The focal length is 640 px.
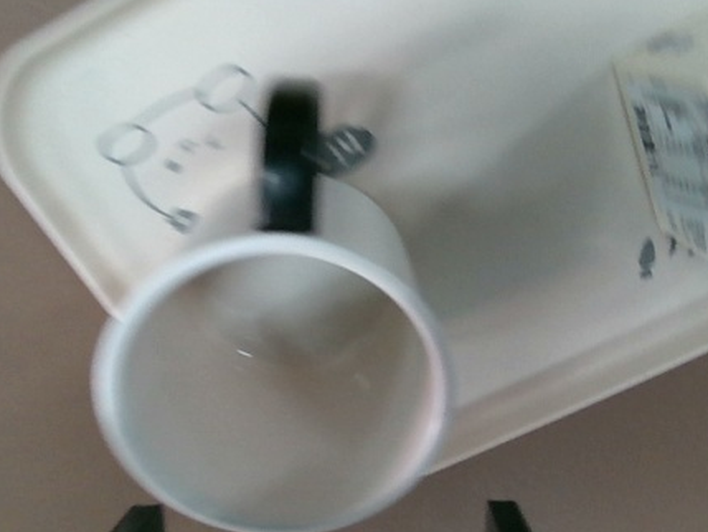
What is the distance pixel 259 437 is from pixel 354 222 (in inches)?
3.16

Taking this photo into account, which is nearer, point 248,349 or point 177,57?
point 177,57

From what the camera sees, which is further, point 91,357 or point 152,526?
point 91,357

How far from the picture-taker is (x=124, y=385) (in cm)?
17.3

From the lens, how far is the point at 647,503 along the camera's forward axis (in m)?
0.305

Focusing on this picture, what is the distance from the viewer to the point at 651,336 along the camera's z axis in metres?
0.265

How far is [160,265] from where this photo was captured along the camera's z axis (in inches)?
9.73

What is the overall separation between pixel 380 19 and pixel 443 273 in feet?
0.317

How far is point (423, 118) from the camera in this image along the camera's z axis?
0.230m

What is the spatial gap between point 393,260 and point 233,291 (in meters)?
0.085

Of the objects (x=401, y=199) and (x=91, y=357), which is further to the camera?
(x=91, y=357)

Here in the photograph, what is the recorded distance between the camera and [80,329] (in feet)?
0.851

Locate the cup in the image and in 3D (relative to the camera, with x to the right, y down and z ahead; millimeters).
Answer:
(269, 389), at (-32, 47, 243)

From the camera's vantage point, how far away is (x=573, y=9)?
21.7 cm

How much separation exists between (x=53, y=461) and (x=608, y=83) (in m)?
0.277

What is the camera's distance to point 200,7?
0.214m

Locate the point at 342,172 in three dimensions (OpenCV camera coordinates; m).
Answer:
(-0.004, -0.034, 0.236)

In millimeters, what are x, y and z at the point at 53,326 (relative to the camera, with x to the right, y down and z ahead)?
(-121, 24, 258)
